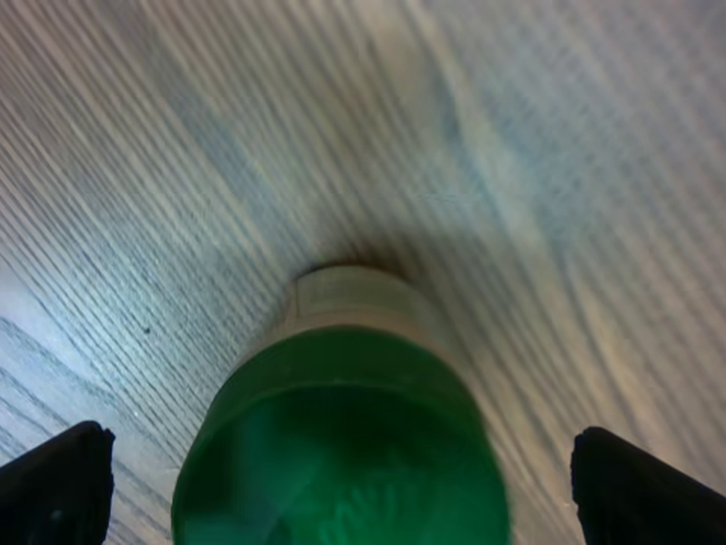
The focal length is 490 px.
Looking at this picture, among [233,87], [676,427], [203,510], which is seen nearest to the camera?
[203,510]

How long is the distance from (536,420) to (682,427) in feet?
0.18

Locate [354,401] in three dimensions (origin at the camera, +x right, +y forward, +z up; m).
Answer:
(-0.001, 0.084, -0.022)

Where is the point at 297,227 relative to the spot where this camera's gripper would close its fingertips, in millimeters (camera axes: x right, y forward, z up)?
(-20, 69, 49)

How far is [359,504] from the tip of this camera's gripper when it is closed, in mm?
11

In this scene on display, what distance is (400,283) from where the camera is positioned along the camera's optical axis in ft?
0.53

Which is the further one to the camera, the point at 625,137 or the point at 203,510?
the point at 625,137

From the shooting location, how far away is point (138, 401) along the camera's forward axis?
0.18m

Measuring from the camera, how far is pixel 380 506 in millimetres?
87

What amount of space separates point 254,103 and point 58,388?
0.414ft

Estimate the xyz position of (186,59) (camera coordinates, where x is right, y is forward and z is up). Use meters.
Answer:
(-0.055, 0.150, 0.066)

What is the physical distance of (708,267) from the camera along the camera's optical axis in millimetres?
168

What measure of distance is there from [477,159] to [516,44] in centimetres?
3.6

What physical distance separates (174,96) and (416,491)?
5.28 inches

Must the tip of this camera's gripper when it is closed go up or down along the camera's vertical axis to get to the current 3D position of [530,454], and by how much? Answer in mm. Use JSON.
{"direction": "down", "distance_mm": 34}

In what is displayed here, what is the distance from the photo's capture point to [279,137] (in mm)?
156

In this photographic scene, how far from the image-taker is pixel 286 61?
151mm

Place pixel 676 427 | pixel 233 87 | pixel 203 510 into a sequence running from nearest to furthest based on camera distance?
1. pixel 203 510
2. pixel 233 87
3. pixel 676 427

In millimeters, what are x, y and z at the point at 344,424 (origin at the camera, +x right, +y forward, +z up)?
(-3, 84, -26)

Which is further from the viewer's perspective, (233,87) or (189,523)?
(233,87)

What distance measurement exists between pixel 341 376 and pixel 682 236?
14.0 cm

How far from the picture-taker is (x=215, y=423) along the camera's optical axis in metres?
0.09

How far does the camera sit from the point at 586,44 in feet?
0.49

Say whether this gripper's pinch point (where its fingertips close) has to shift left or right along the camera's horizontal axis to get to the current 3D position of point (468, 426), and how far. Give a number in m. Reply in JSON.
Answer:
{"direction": "right", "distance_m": 0.021}

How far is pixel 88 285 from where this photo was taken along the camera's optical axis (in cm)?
16.8

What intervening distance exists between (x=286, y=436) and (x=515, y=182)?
0.11 metres

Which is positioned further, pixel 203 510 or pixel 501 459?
pixel 501 459
